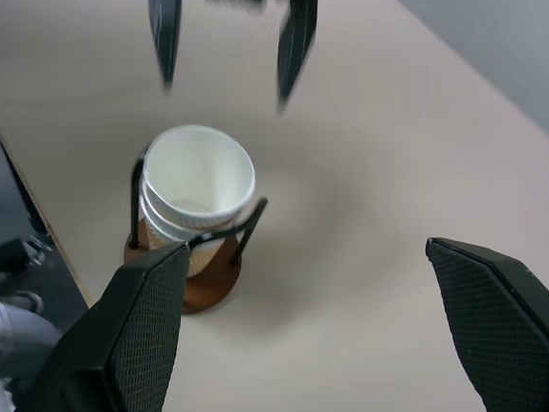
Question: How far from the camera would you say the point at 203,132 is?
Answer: I'd say 25.9 centimeters.

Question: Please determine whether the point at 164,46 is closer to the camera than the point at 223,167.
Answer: yes

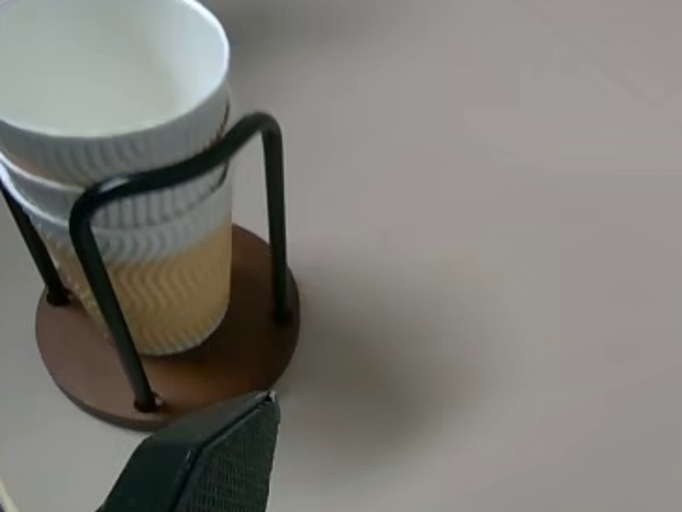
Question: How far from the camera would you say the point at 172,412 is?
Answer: I'd say 28.0 centimeters.

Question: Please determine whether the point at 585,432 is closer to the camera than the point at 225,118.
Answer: no

